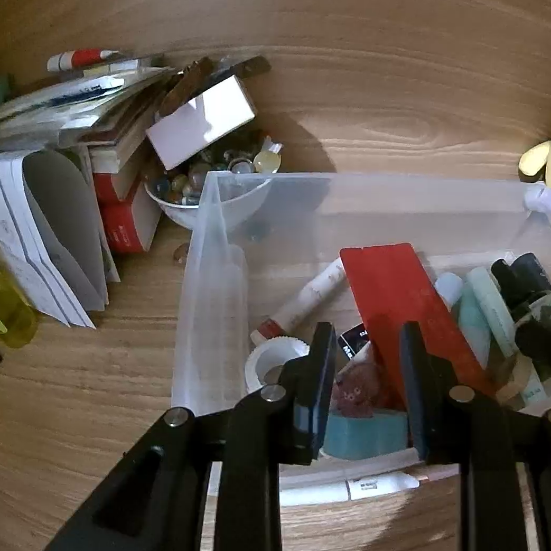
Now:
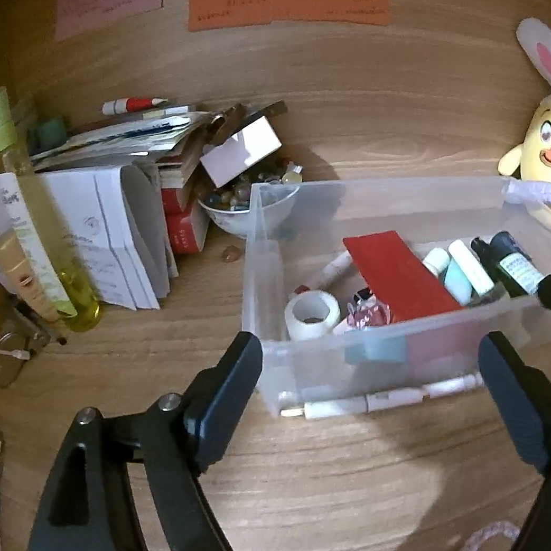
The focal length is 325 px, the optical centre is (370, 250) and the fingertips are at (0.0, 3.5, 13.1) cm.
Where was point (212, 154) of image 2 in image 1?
[161, 125]
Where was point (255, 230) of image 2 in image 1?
[205, 237]
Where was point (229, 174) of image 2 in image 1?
[183, 153]
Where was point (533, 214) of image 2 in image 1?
out of view
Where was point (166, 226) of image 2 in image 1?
[101, 221]
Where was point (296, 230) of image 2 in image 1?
[270, 224]
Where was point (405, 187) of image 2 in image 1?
[408, 186]
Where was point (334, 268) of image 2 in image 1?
[313, 293]
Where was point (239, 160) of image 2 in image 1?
[197, 135]
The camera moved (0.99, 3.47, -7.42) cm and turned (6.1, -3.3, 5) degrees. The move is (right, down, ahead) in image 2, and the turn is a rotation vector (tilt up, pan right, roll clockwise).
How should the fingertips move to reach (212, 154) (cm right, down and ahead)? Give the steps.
In image 1: (161, 125)
Lens distortion: too large to triangulate
Depth ≈ 25.9 cm
Right of the camera ≈ -14.2 cm
Down from the camera ≈ -8.6 cm
From the fingertips = (right, down, depth) - fingertips = (-14.2, -8.6, 25.9) - (0.0, 3.5, 13.1) = (-14.2, -12.1, 12.8) cm
Would the fingertips close on that exact spot? no
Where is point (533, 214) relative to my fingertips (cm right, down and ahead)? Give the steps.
In image 1: out of view, so can't triangulate
Depth ≈ 28.8 cm
Right of the camera ≈ 15.9 cm
Down from the camera ≈ -3.5 cm
From the fingertips = (right, down, depth) - fingertips = (15.9, -3.5, 28.8) - (0.0, 3.5, 13.1) = (15.9, -7.0, 15.7) cm
Would the fingertips close on that exact spot? no
